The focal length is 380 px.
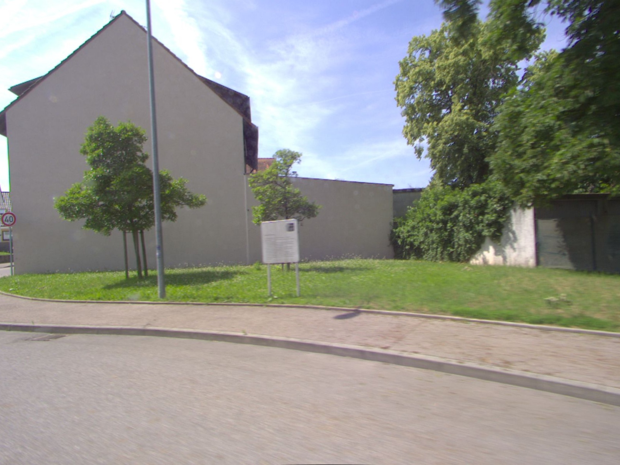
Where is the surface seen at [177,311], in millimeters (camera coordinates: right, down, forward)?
(-2737, 1577, 7950)

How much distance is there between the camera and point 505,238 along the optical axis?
13125 millimetres

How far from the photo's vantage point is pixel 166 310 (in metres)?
8.10

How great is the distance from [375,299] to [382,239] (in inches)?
527

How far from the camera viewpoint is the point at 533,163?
9.36 metres

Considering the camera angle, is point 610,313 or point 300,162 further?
point 300,162

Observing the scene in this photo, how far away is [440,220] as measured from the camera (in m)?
15.8

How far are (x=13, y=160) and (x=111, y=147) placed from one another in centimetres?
893

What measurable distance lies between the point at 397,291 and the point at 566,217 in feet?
26.7

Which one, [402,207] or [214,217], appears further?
[402,207]

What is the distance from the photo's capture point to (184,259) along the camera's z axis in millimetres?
18311

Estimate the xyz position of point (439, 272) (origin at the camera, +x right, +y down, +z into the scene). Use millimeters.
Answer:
(3706, 1102, 10707)

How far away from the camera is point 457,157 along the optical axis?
82.1ft

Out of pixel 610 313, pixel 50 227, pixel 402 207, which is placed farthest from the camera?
pixel 402 207

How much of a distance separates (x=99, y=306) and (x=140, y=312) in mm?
1685

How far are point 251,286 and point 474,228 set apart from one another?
29.6ft

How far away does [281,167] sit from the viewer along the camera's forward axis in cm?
1318

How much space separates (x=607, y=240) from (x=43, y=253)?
69.6ft

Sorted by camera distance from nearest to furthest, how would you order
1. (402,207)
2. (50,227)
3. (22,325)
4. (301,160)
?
(22,325) < (301,160) < (50,227) < (402,207)

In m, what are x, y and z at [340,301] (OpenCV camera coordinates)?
(0.61, 1.34, 7.64)

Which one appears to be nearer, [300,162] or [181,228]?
[300,162]

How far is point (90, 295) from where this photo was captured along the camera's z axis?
9.84m

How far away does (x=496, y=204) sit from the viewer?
13108 millimetres
